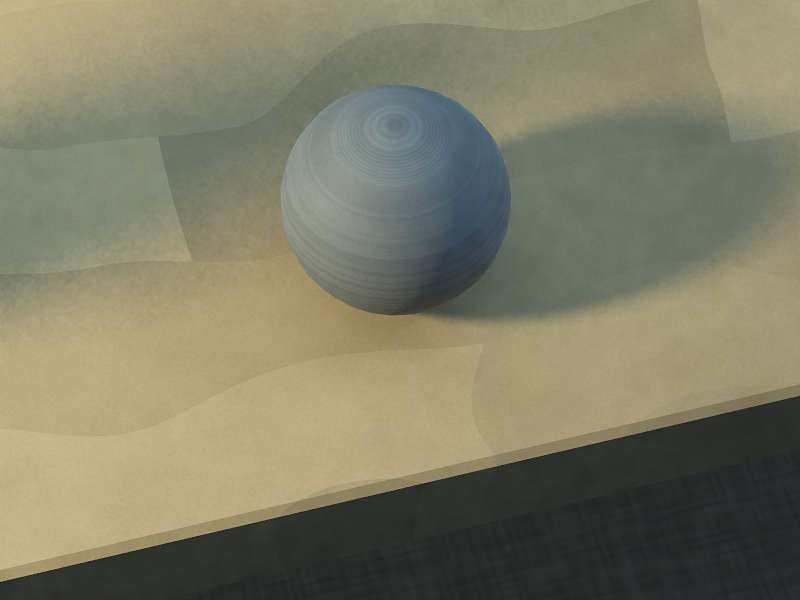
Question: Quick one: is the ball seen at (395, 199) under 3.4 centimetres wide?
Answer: no

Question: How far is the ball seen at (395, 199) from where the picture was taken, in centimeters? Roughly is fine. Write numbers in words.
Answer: fifty-five centimetres

